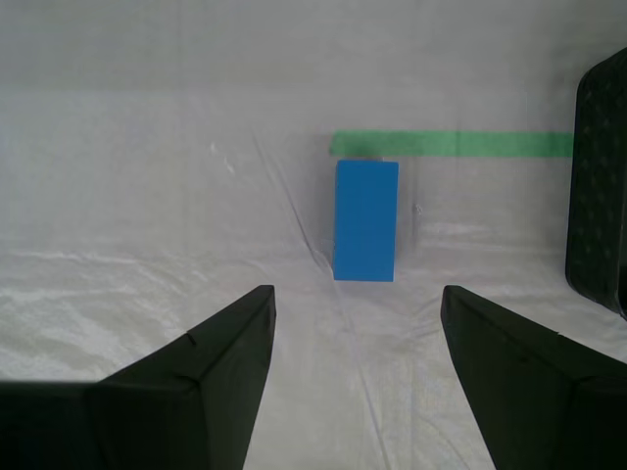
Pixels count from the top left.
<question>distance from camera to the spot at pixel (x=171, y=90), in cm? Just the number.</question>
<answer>27.9</answer>
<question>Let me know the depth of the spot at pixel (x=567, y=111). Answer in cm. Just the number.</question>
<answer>27.8</answer>
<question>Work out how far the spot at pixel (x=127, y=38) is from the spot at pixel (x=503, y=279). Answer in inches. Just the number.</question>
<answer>13.1</answer>
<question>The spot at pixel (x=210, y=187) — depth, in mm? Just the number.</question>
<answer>285</answer>
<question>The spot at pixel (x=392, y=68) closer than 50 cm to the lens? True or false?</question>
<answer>True.</answer>
